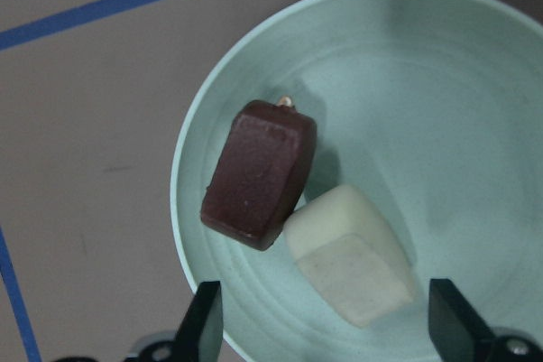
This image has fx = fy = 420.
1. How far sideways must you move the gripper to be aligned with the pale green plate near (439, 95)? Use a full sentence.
Lining my fingers up with the pale green plate near (439, 95) takes a sideways move of 2.2 inches to the right.
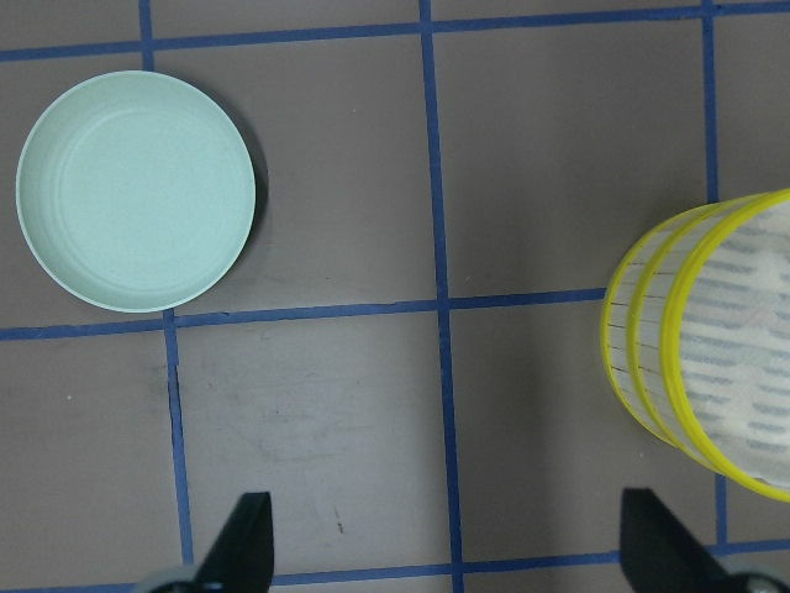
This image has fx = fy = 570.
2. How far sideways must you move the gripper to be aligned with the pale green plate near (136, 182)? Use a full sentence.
Lining my fingers up with the pale green plate near (136, 182) takes a sideways move of 9.4 inches to the left.
